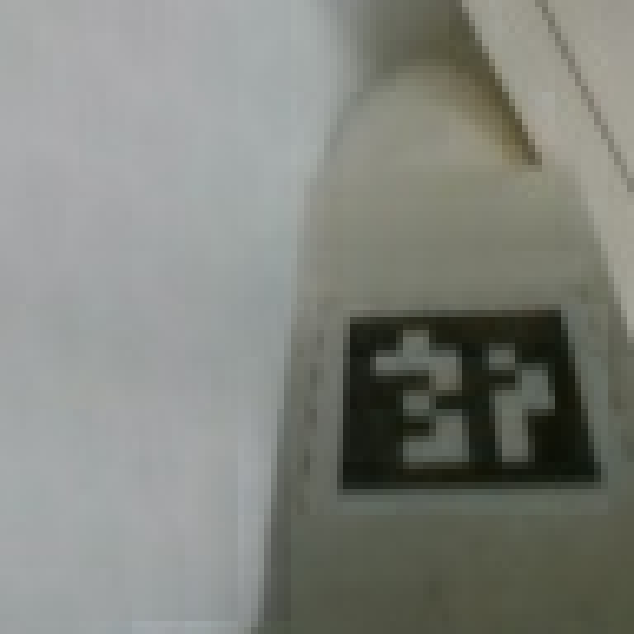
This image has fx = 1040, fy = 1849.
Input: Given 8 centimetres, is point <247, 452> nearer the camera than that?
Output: No.
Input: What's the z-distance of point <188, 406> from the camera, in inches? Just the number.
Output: 6.2
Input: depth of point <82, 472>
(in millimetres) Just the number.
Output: 159
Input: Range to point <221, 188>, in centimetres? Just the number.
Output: 15.0
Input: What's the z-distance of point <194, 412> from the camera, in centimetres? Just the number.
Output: 15.7
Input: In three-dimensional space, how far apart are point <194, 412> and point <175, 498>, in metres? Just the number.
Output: 0.008
